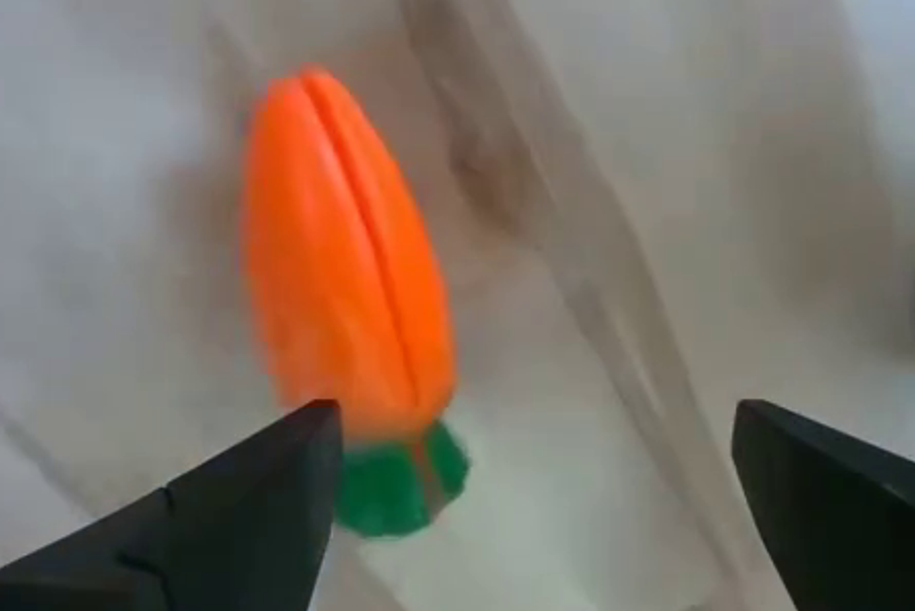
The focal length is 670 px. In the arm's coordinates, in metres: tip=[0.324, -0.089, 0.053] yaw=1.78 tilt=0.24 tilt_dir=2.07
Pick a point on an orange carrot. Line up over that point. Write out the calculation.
Orange carrot: pixel (350, 297)
Where the gripper would land: (479, 320)
Error right in the image ≈ -0.031 m
Error up in the image ≈ 0.019 m
Image right, in the arm's axes = (cos(yaw), sin(yaw)) = (cos(1.78), sin(1.78)) = (-0.208, 0.978)
Image up, in the arm's axes = (-sin(yaw), cos(yaw)) = (-0.978, -0.208)
Move = error right * image right + error up * image up = -0.031 * (-0.208, 0.978) + 0.019 * (-0.978, -0.208) = (-0.012, -0.034) m
Goal = tip + move = (0.324, -0.089) + (-0.012, -0.034) = (0.312, -0.123) m
Distance to move = sqrt((-0.012)^2 + (-0.034)^2) = 0.036 m
Lined up before moving (within 0.02 m)? 0.036 >= 0.02, so no
